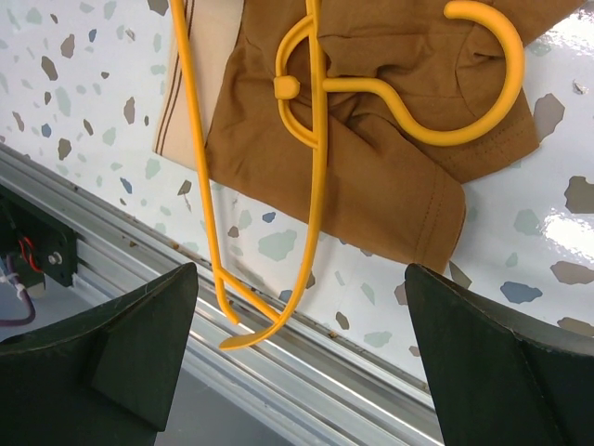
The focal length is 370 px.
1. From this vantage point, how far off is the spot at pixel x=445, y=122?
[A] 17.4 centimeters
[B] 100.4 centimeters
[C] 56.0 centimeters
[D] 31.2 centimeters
[A]
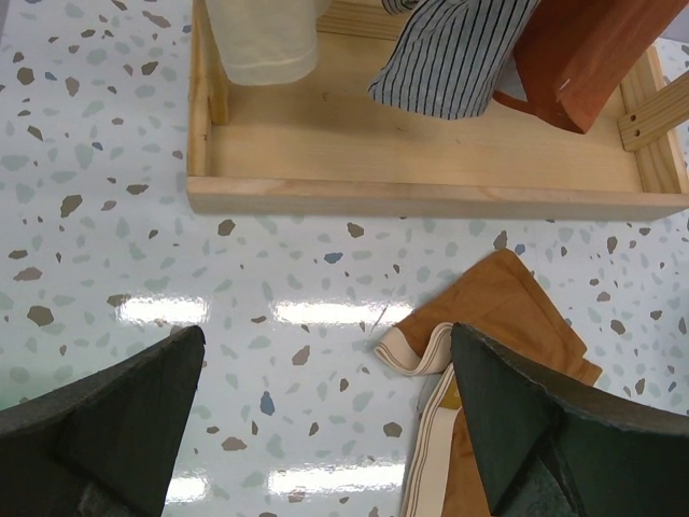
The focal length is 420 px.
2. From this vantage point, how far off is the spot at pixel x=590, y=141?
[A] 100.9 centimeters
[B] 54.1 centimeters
[B]
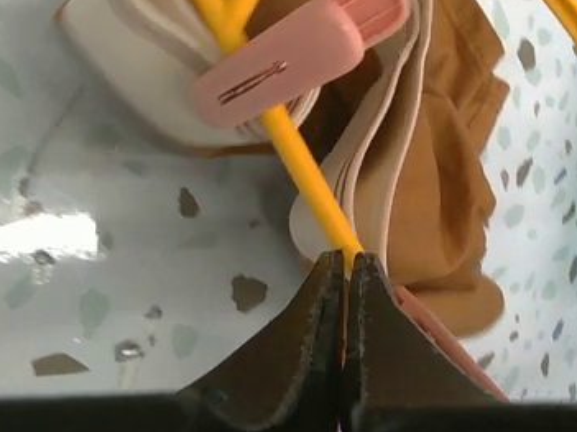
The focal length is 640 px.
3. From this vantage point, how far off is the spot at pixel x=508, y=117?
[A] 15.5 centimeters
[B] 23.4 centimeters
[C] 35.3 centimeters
[C]
